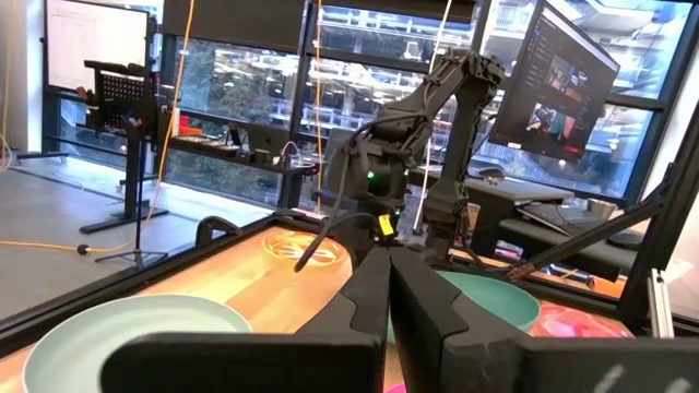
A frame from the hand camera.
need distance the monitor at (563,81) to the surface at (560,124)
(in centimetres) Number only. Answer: 15.4
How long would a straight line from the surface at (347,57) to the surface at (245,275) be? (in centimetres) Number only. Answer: 317.5
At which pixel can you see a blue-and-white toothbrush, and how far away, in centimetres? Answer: No blue-and-white toothbrush in view
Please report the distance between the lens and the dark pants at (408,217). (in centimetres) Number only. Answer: Dark pants not visible
